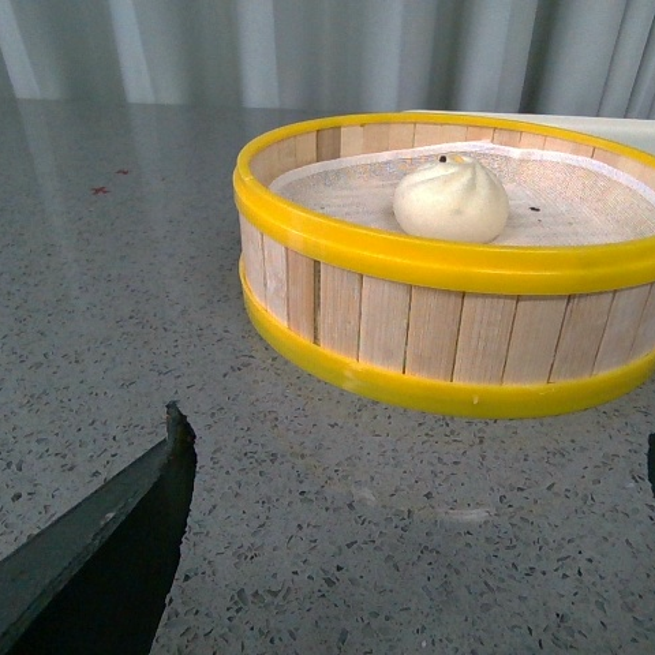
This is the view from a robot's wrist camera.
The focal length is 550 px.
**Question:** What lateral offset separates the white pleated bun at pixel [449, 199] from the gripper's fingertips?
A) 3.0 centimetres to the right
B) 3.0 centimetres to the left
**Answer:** A

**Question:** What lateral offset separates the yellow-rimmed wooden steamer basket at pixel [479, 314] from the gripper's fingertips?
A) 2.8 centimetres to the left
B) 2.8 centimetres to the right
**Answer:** B

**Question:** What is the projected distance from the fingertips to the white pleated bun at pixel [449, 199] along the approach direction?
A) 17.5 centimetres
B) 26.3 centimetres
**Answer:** A

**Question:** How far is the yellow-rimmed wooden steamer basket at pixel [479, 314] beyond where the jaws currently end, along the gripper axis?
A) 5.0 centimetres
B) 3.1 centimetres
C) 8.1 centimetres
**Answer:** C

